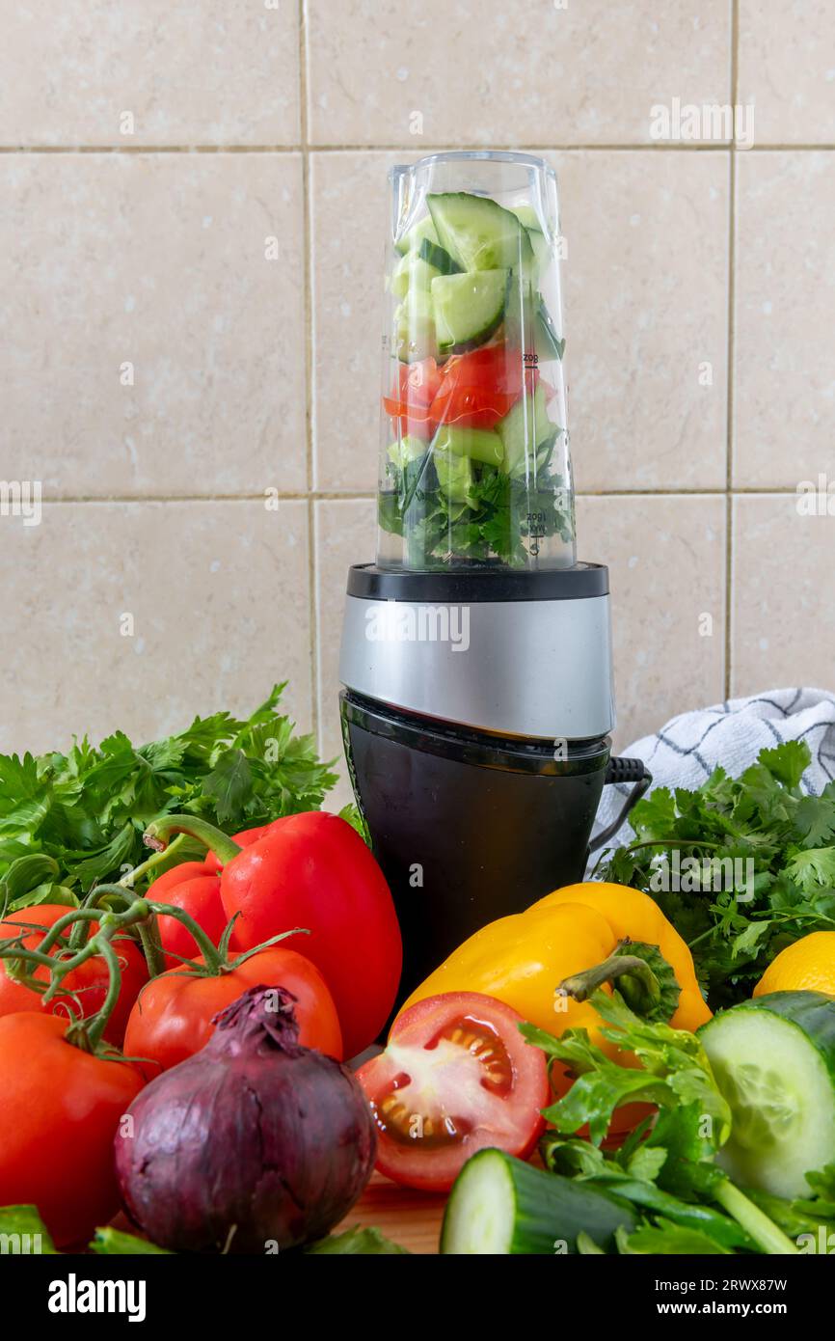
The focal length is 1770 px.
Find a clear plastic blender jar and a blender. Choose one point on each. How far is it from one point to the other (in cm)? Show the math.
Clear plastic blender jar: pixel (473, 369), depth ≈ 71.8 cm
Blender: pixel (473, 574), depth ≈ 70.4 cm
Gap in the image plane ≈ 8.4 cm
Depth gap = 71.8 - 70.4 = 1.4 cm
Total distance = sqrt(gap in the image plane^2 + depth gap^2) = sqrt(8.4^2 + 1.4^2) = 8.5 cm
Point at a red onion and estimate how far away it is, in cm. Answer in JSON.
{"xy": [247, 1137], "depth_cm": 51.4}
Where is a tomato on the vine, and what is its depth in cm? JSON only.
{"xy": [202, 999], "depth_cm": 58.8}
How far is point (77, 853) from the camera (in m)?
0.770
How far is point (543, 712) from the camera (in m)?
0.709
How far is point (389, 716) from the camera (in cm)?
71.6
